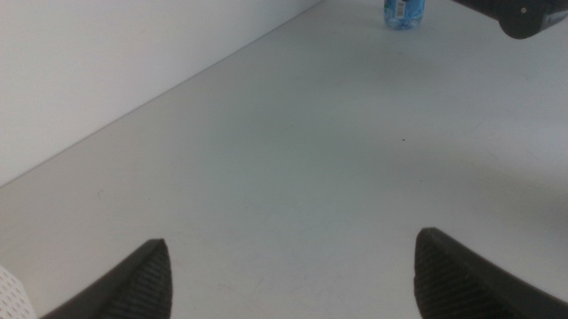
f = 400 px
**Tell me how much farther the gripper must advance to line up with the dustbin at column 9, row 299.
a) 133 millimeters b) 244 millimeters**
b

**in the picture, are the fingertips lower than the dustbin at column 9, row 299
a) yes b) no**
b

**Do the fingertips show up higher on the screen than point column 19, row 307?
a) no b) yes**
b

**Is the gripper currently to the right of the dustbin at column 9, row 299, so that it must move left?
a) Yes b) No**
a

